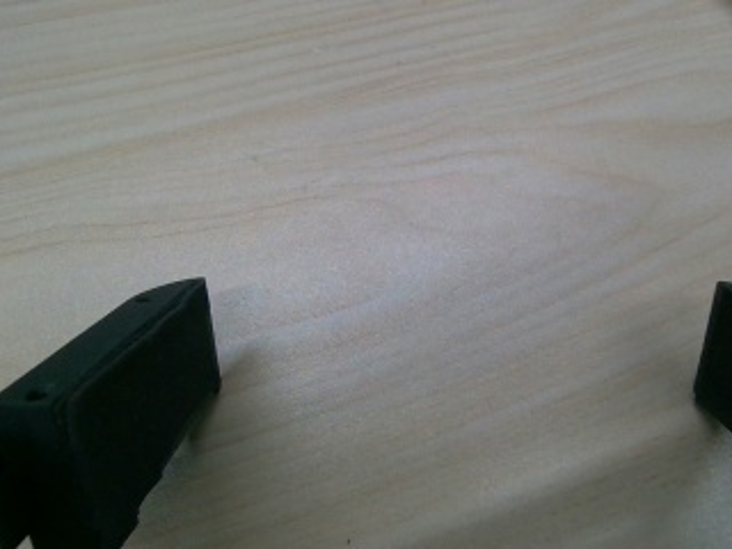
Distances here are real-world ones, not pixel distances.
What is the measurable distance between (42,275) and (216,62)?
71 mm

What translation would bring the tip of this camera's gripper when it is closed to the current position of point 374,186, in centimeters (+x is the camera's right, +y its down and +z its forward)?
(-1.8, -2.9, 0.8)

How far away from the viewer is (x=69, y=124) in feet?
0.443

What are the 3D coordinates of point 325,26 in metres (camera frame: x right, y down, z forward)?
(-0.011, -0.072, 0.145)

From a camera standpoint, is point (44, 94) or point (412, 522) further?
point (44, 94)

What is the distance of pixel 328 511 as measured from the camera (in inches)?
3.56

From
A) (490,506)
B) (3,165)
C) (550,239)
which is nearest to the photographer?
(490,506)

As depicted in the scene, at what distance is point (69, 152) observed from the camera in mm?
131

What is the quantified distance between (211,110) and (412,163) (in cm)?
5.5

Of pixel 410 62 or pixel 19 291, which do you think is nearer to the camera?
pixel 19 291

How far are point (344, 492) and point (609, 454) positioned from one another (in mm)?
50

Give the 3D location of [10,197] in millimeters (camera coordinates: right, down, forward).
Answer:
(-84, -18, 126)

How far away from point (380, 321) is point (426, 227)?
0.082 feet

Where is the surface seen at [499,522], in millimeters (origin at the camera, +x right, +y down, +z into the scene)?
(24, 45, 87)

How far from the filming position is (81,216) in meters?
0.123

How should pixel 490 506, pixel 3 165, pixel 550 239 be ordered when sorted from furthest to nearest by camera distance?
1. pixel 3 165
2. pixel 550 239
3. pixel 490 506

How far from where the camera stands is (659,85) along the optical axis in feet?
0.418

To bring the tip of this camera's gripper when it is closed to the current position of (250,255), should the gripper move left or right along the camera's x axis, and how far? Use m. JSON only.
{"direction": "left", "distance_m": 0.046}

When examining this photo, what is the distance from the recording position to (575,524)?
0.085 meters

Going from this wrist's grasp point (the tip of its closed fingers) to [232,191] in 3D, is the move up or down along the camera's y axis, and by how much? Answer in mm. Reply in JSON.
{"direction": "up", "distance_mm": 28}

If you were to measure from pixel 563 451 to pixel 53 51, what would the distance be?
16.7cm

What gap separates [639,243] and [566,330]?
2.9cm

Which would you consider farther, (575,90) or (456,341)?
(575,90)

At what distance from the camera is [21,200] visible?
12.6 centimetres

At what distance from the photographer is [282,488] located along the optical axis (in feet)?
0.305

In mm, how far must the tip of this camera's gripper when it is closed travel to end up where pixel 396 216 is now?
25

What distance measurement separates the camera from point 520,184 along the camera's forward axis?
4.62 inches
